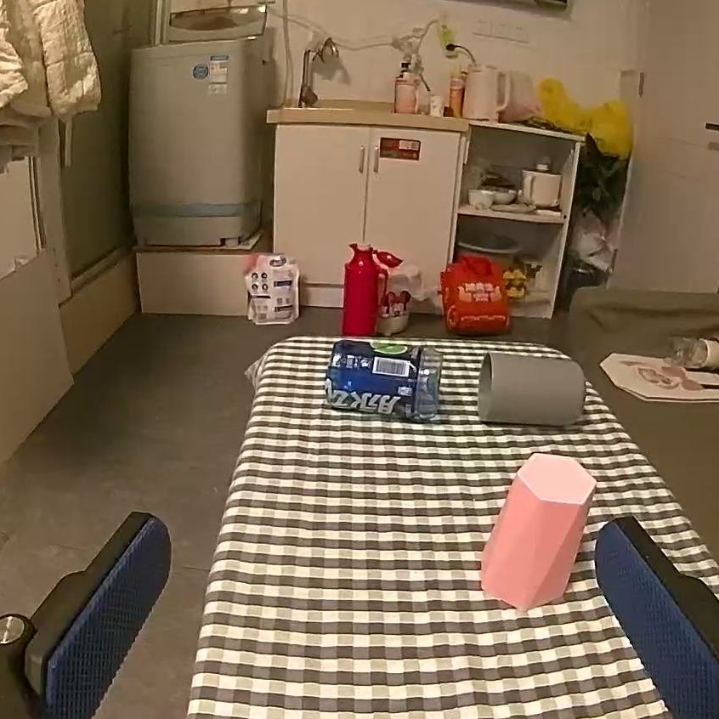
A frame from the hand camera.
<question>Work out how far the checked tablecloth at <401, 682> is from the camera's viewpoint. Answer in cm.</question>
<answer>approx. 27.4 cm</answer>
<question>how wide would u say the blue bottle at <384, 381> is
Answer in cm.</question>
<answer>approx. 7.4 cm</answer>
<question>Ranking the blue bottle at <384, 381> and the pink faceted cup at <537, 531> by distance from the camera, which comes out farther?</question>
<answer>the blue bottle</answer>
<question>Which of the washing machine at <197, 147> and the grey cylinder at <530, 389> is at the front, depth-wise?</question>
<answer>the grey cylinder</answer>
